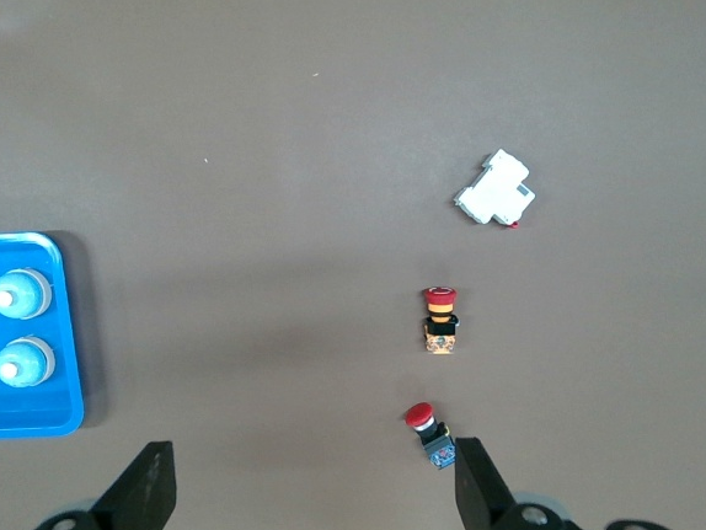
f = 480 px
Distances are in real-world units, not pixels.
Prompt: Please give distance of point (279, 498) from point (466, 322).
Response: I'd say 34.6 cm.

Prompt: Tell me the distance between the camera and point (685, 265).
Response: 58.2 cm or so.

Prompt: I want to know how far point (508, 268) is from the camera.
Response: Roughly 58.8 cm.

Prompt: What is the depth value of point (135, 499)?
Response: 11.9 cm or so.

